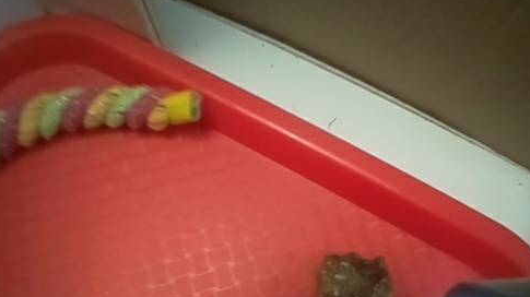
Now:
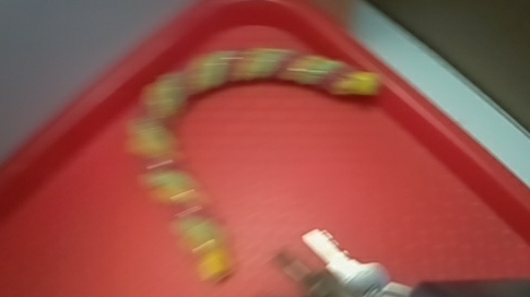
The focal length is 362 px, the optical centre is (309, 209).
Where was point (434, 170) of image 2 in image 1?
[310, 194]
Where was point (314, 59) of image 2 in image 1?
[114, 92]
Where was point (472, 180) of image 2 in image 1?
[360, 194]
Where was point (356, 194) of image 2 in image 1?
[214, 255]
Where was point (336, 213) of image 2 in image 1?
[192, 289]
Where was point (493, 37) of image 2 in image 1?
[335, 4]
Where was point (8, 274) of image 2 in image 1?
out of view
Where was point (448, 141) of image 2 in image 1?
[315, 153]
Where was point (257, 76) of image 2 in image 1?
[49, 134]
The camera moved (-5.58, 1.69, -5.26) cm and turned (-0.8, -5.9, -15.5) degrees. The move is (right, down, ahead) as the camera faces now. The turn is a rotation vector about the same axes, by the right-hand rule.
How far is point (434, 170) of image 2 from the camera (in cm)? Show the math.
Same point in image 1: (310, 194)
Lens distortion: small
Without the rotation = (310, 194) rotated by (0.8, 5.9, 15.5) degrees = (352, 195)
Disparity in x = 352 - 434 = -82 px
Pixels from centre = 352 - 309 = 43 px
Depth = (focal length × move right - pixels from centre × move ahead) / disparity = (362 × (-5.58) - 43 × (-5.26)) / (-82) = (-2019.96 - (-226.18)) / (-82) = -1793.78 / (-82) = 21.9 cm
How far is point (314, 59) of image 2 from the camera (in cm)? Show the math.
Same point in image 1: (114, 92)
Lens distortion: too large to triangulate
Depth by eye ≈ 21.3 cm
